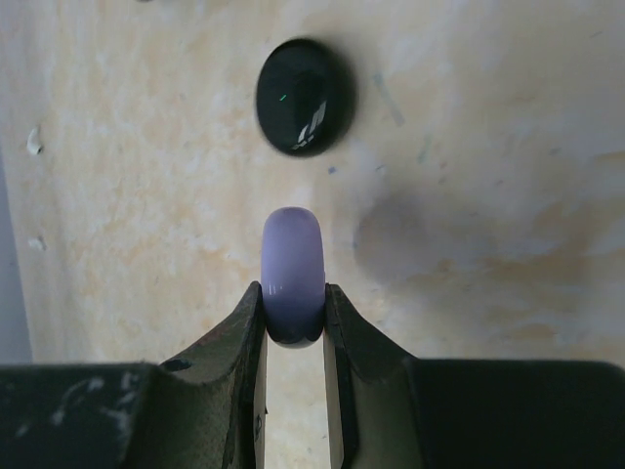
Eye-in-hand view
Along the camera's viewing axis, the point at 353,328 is 97 millimeters out.
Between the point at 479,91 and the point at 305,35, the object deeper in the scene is the point at 305,35.
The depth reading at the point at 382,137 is 152 millimeters.
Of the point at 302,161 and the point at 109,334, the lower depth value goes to the point at 302,161.
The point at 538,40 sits 113 millimeters from the camera.
